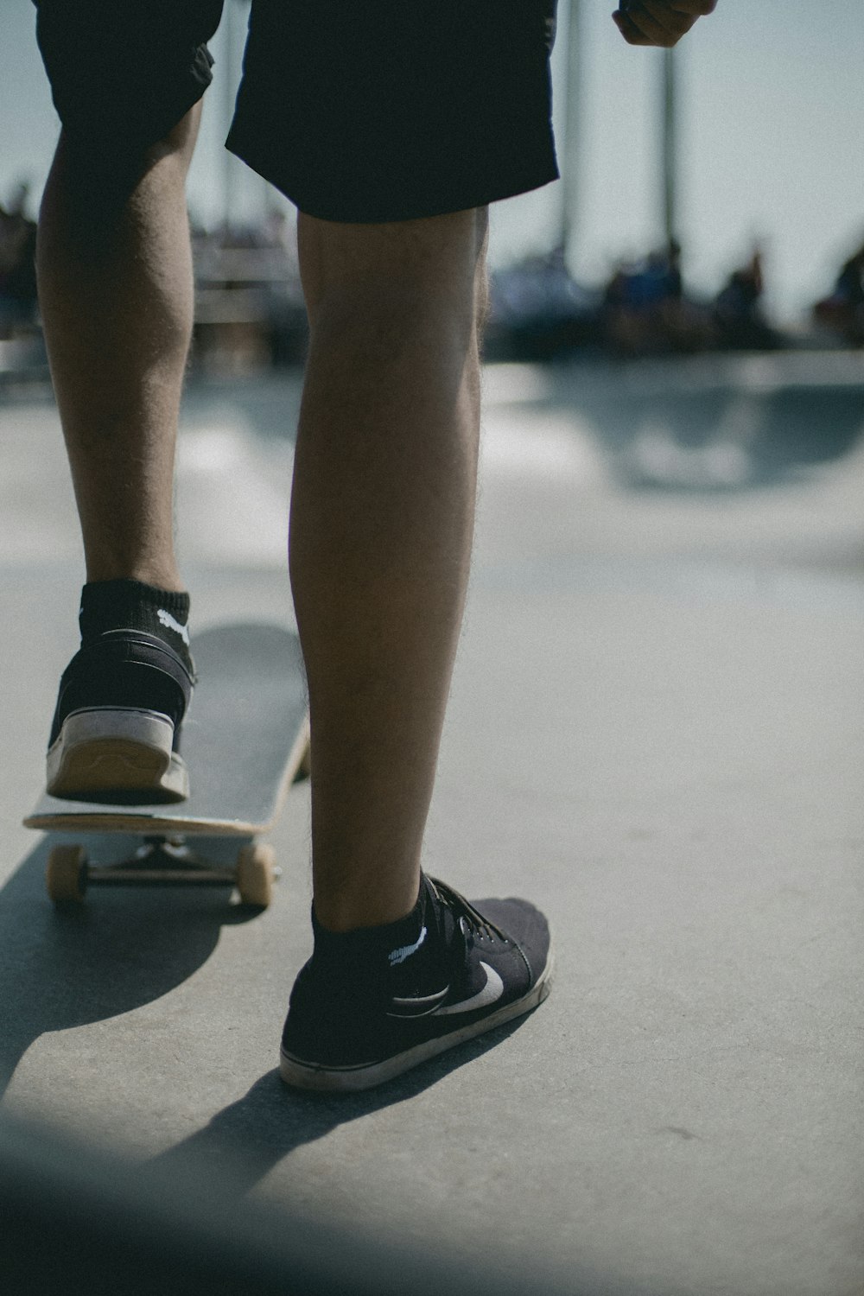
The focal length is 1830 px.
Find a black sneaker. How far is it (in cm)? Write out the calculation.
Position in the image: (412, 987)
Opposite edges: (282, 1050), (547, 925)
Apparent size = sqrt((547 - 282)^2 + (1050 - 925)^2) = 293 px
Actual size: about 21.3 cm
Depth = focal length * actual size / apparent size = 1830 * 21.3 / 293 = 133.0 cm
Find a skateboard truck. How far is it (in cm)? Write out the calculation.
Position in the image: (165, 870)
Opposite edges: (48, 870), (279, 870)
Apparent size = 279 - 48 = 231 px
Actual size: about 21.6 cm
Depth = focal length * actual size / apparent size = 1830 * 21.6 / 231 = 171.1 cm
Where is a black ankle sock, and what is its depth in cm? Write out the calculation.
Position in the image: (375, 941)
Opposite edges: (315, 954), (427, 930)
Apparent size = sqrt((427 - 315)^2 + (954 - 930)^2) = 115 px
Actual size: about 8.2 cm
Depth = focal length * actual size / apparent size = 1830 * 8.2 / 115 = 130.5 cm
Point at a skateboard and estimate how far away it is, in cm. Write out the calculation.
Position in the image: (222, 782)
Opposite edges: (79, 901), (302, 660)
Apparent size = sqrt((302 - 79)^2 + (901 - 660)^2) = 328 px
Actual size: about 32.3 cm
Depth = focal length * actual size / apparent size = 1830 * 32.3 / 328 = 180.2 cm
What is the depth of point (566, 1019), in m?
1.43
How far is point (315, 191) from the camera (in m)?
1.25
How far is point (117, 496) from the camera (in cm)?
151.5
